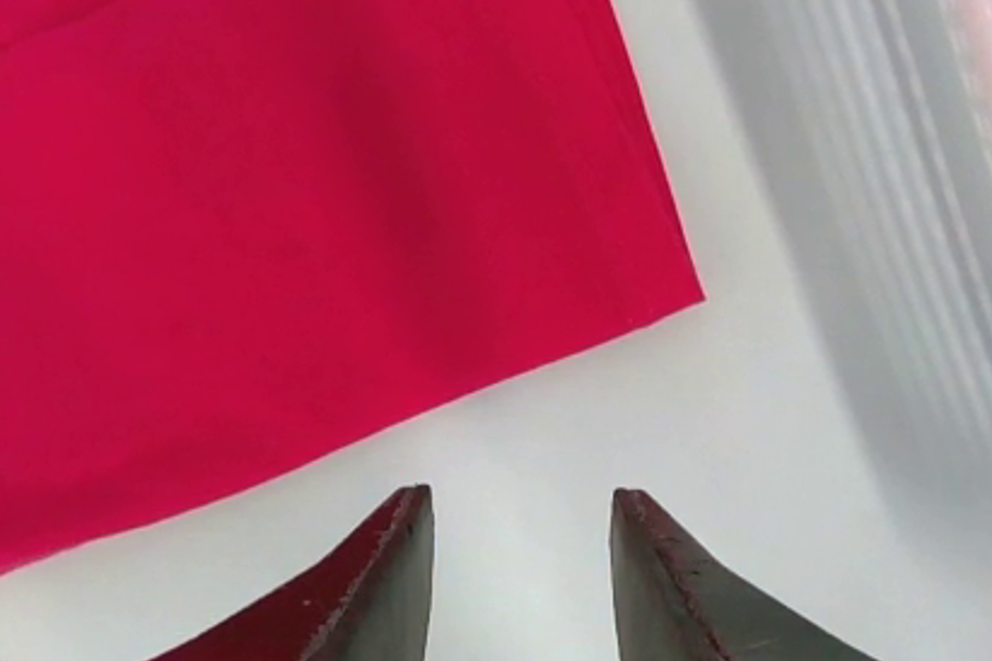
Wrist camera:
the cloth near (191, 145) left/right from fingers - 89 mm left
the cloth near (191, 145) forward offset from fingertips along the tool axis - 130 mm
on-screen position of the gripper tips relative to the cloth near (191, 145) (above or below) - below
